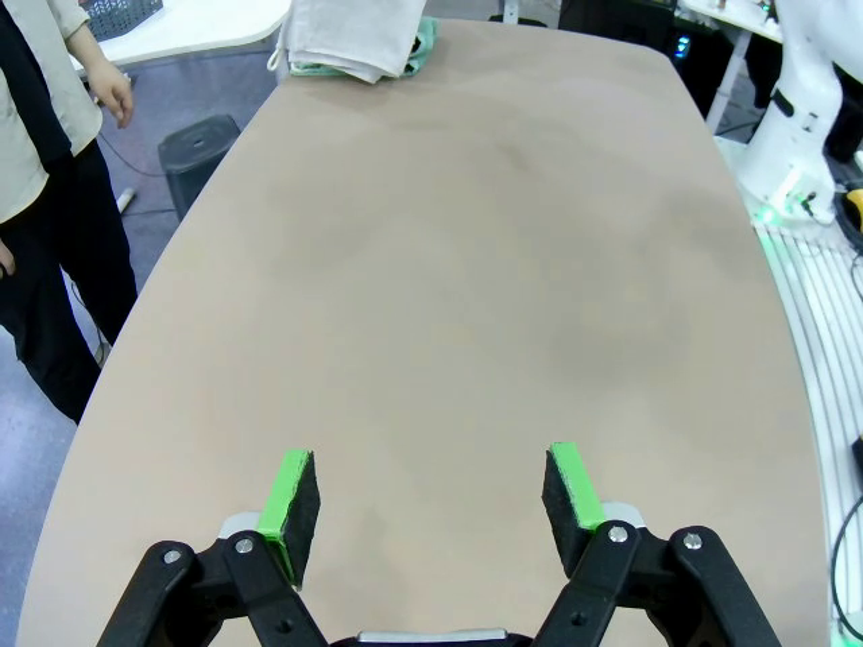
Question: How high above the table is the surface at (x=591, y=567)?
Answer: about 212 mm

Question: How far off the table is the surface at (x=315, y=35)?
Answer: about 69 mm

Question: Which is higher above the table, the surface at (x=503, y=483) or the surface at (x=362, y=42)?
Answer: the surface at (x=362, y=42)

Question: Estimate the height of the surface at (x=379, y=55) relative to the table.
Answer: about 42 mm

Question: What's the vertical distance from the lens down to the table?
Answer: about 307 mm

